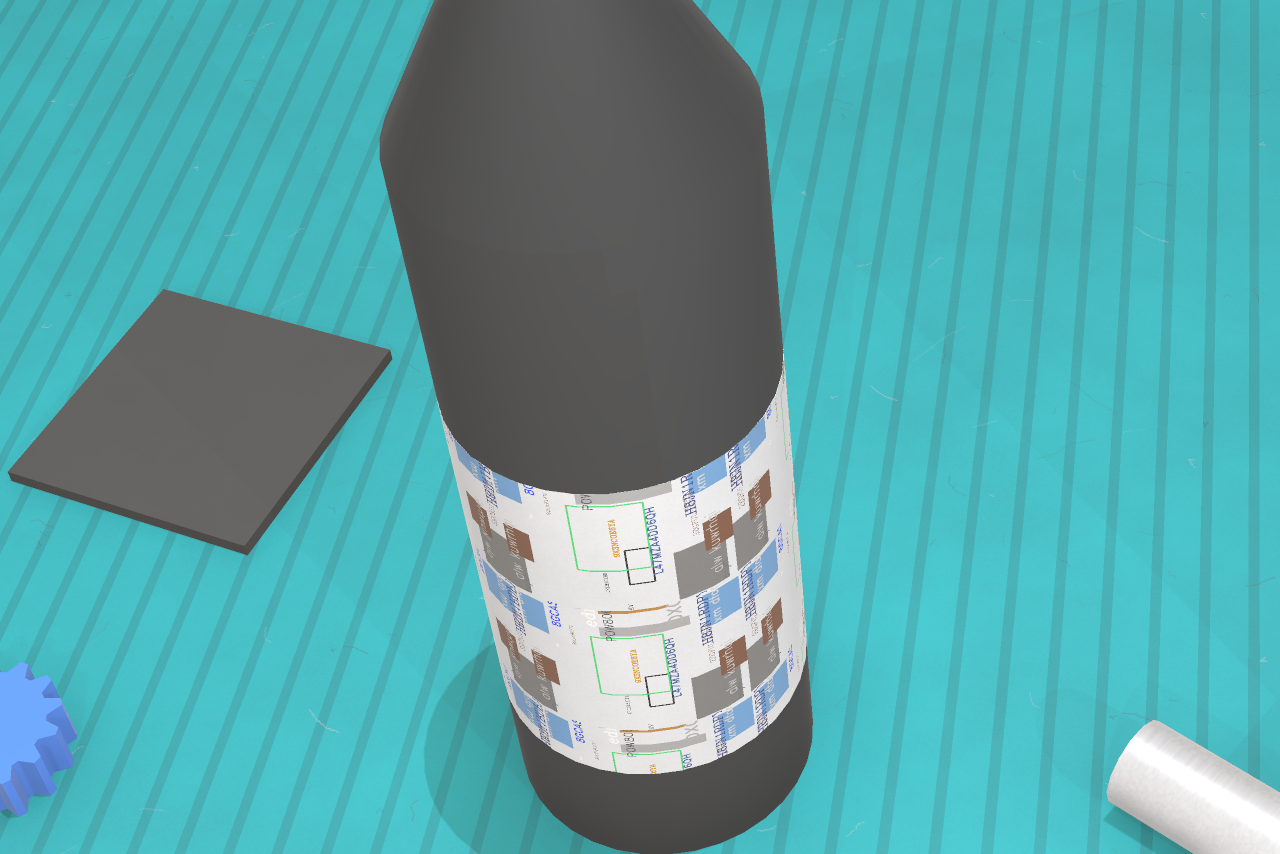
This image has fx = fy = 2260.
[request] What's the camera depth reading for point (11, 740) in m?
[reply] 0.680 m.
[request] What's the camera depth reading for point (800, 384) in m?
[reply] 0.774 m.
[request] What's the camera depth reading for the tile @ (202, 420) in m?
[reply] 0.786 m.
